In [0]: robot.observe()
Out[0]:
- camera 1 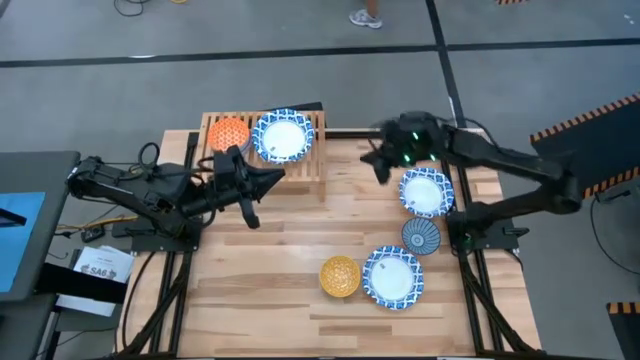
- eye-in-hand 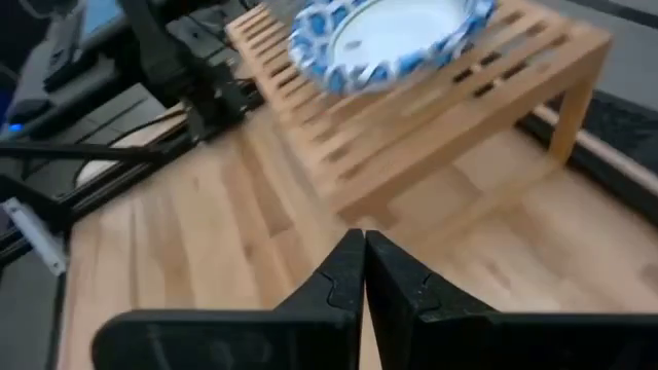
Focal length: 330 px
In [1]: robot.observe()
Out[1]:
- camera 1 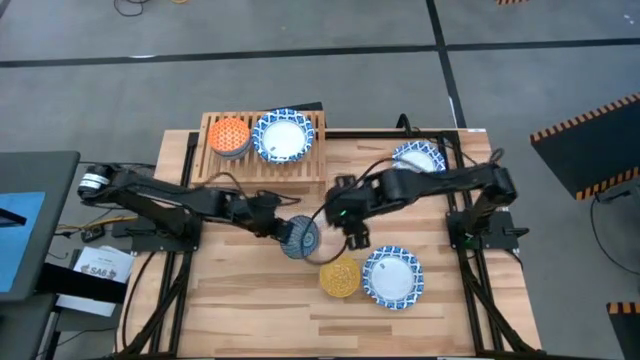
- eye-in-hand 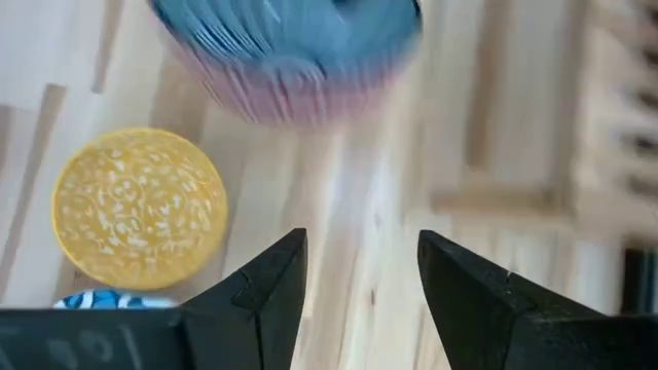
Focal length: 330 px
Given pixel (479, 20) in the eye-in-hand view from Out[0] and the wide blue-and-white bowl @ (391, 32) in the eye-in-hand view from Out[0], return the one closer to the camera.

Pixel (479, 20) in the eye-in-hand view from Out[0]

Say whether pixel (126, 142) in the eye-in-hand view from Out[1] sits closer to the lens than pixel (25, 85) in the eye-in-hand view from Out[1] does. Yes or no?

Yes

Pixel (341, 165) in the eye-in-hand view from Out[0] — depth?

About 28.1 cm

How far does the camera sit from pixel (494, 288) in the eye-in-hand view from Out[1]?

About 6.7 cm

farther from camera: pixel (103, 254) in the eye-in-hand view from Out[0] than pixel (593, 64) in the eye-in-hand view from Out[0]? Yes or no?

Yes

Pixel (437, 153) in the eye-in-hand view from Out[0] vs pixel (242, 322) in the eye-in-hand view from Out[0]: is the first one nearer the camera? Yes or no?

No

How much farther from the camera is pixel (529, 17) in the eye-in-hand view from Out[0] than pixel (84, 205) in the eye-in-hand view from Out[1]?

4.8 cm

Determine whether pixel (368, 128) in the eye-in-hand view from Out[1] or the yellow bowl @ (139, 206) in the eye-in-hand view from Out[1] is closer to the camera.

The yellow bowl @ (139, 206) in the eye-in-hand view from Out[1]

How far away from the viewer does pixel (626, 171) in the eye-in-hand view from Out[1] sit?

About 19.3 cm

